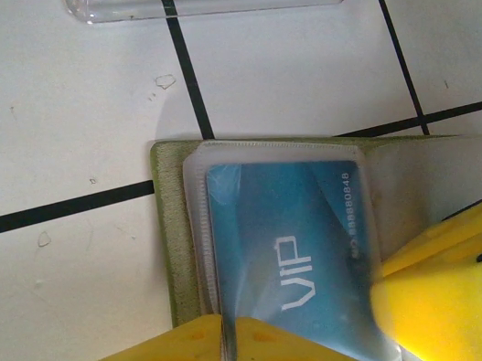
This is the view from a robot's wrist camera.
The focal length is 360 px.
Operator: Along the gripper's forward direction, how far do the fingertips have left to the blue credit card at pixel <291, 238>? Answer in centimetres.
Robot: 2.3 cm.
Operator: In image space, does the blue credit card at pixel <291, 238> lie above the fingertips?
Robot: Yes.
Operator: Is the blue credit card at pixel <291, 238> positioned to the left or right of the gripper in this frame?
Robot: Right.
